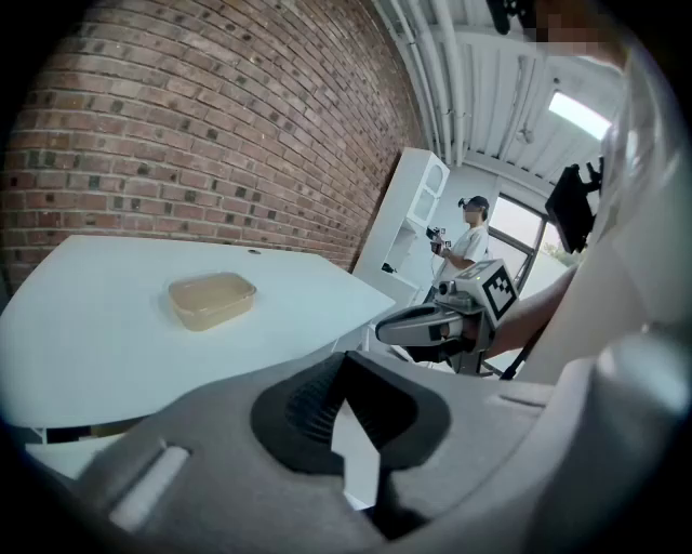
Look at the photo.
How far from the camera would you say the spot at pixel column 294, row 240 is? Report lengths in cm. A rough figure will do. 94
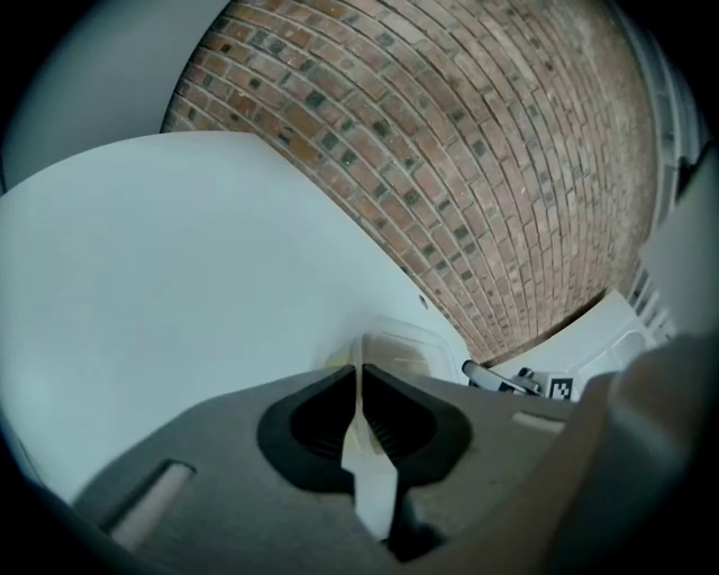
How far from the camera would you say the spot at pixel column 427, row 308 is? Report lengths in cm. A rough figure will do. 57
